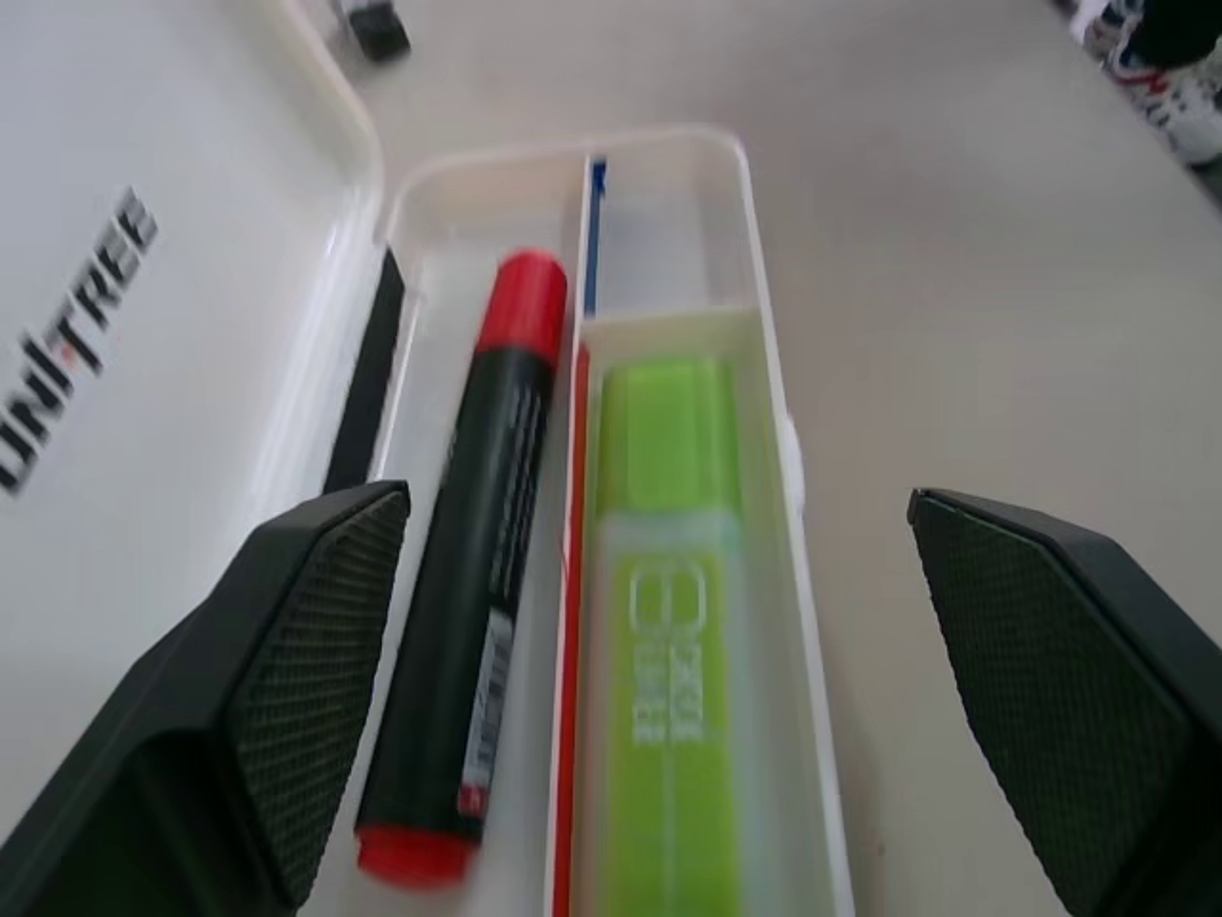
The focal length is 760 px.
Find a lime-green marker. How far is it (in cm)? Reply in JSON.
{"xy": [659, 820], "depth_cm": 10.3}
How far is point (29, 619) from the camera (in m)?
0.084
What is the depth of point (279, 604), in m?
0.064
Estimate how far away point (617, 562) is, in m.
0.127
